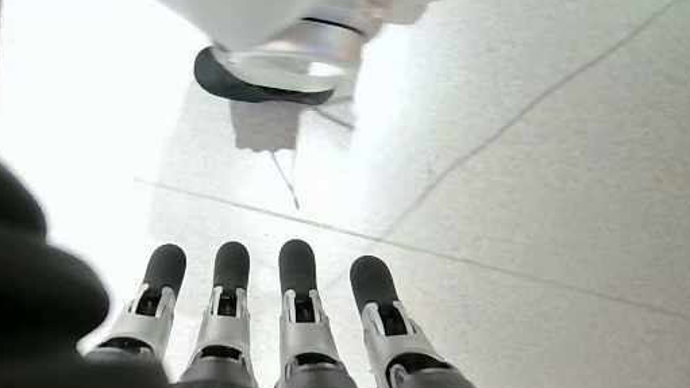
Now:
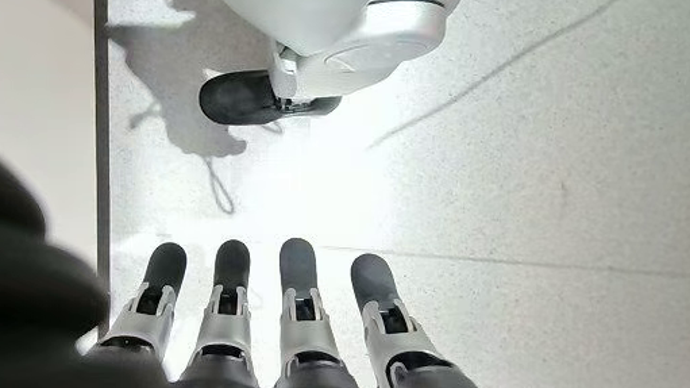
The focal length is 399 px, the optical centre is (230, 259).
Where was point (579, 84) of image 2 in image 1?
[461, 69]
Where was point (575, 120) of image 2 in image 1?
[452, 106]
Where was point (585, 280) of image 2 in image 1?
[441, 267]
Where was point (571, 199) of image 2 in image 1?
[438, 185]
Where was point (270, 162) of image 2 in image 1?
[161, 106]
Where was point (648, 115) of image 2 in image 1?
[528, 110]
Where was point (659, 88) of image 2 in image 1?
[545, 83]
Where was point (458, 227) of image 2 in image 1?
[330, 198]
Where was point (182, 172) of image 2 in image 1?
[77, 102]
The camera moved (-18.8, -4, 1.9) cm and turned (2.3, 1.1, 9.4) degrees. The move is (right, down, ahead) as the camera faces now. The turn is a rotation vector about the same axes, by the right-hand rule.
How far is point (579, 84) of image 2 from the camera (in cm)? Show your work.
In image 1: (461, 69)
Lens distortion: small
Without the rotation = (461, 69) rotated by (-2.3, -1.1, -9.4) degrees = (415, 57)
Disparity in x = 415 − 579 = -164 px
Pixels from centre = 415 − 230 = 185 px
Depth = (focal length × move right − pixels from centre × move ahead) / disparity = (399 × (-18.8) − 185 × 1.9) / (-164) = (-7501.2 − 351.5) / (-164) = -7852.7 / (-164) = 47.9 cm
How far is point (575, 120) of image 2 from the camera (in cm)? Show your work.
In image 1: (452, 106)
Lens distortion: small
Without the rotation = (452, 106) rotated by (-2.3, -1.1, -9.4) degrees = (413, 93)
Disparity in x = 413 − 575 = -162 px
Pixels from centre = 413 − 230 = 183 px
Depth = (focal length × move right − pixels from centre × move ahead) / disparity = (399 × (-18.8) − 183 × 1.9) / (-162) = (-7501.2 − 347.7) / (-162) = -7848.9 / (-162) = 48.4 cm
